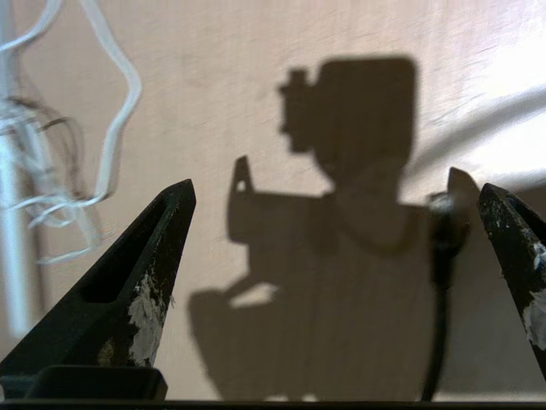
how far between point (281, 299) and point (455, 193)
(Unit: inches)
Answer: ~4.6in
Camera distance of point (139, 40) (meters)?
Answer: Maybe 0.235m.
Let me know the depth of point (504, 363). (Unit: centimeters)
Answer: Somewhere near 16.5cm.
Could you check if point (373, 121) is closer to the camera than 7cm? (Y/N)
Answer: N.
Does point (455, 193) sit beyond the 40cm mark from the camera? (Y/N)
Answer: N.
